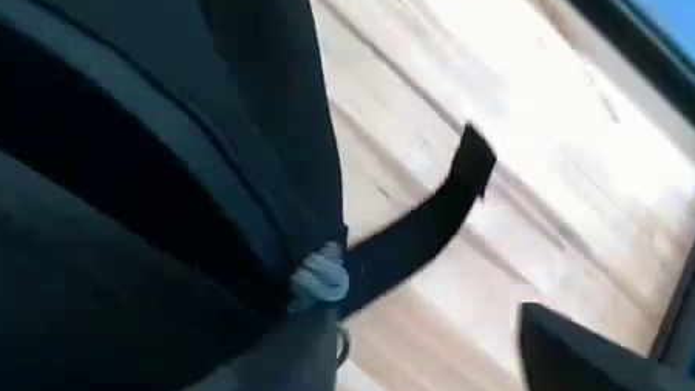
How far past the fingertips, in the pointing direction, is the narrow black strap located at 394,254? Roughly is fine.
4in.
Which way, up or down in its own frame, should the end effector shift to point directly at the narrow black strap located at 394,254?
Down.
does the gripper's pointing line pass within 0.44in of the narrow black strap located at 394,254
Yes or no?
No.
